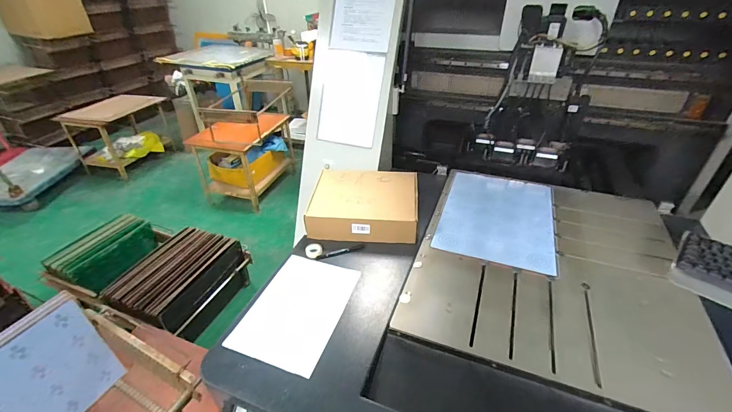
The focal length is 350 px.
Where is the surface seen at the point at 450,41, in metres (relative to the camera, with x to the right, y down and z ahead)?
(0.327, -0.634, 1.329)

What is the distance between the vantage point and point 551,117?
120.0 cm

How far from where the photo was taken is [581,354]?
0.702 metres

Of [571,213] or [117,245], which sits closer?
[571,213]

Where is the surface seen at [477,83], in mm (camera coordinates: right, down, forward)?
(440, -483, 1360)

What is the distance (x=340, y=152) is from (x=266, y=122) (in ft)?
4.430

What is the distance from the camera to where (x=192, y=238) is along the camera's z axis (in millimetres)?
1792

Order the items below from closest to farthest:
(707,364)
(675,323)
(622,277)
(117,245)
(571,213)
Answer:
(707,364) → (675,323) → (622,277) → (571,213) → (117,245)

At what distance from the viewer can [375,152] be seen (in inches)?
46.98

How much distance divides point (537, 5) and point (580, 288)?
93.4 cm

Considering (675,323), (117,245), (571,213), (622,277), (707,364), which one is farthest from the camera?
(117,245)

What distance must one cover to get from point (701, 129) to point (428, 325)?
1.262 metres

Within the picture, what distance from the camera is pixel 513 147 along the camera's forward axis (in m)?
1.268

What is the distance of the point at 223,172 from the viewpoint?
7.956 feet

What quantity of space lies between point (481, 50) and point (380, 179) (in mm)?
656

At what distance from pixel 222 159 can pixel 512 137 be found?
6.847 ft

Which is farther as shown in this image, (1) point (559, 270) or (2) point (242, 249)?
(2) point (242, 249)

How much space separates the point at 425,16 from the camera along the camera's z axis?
2.057m

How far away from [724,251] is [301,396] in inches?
36.92

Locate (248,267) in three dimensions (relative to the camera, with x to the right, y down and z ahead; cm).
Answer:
(-64.2, 33.7, 189.2)

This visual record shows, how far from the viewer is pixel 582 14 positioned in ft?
3.691

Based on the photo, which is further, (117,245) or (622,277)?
(117,245)

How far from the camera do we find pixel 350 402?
66.1cm
